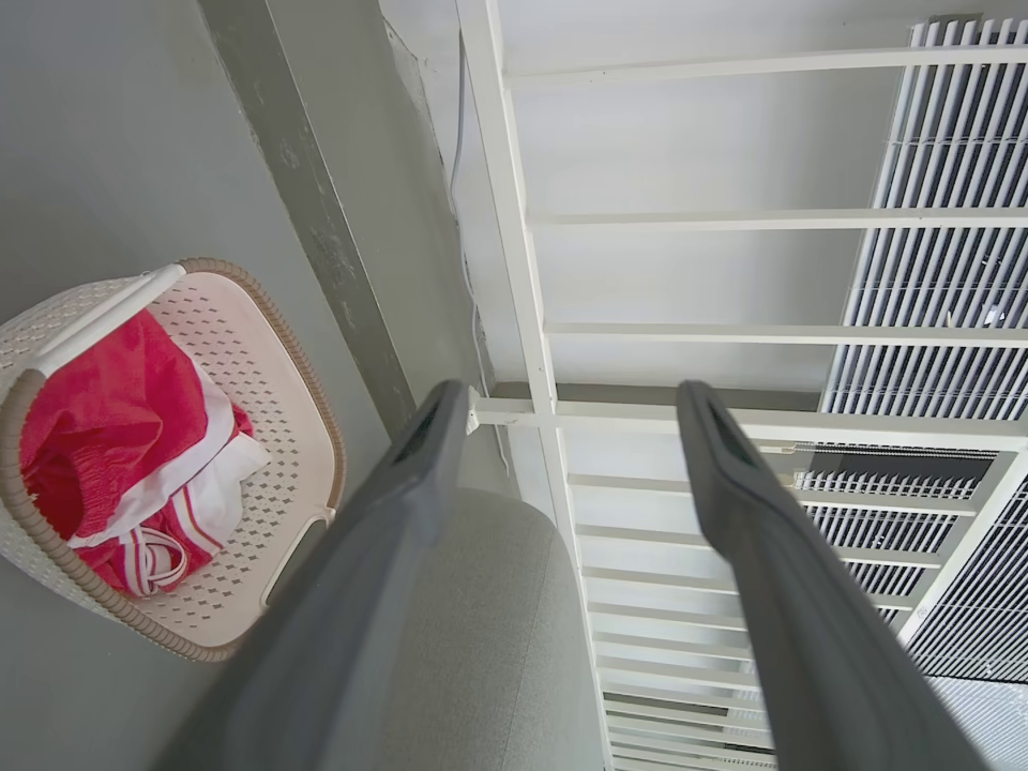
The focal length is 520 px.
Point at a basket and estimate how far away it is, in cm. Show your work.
Location: (203, 298)
Opposite edges: (6, 323), (295, 545)
Apparent size = √((295 − 6)² + (545 − 323)²) = 364 px
Real size ≈ 27.9 cm
Depth = focal length × real size ÷ apparent size = 520 × 27.9 ÷ 364 = 39.9 cm
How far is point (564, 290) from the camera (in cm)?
111.6
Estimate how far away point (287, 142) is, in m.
0.582
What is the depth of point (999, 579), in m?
1.151
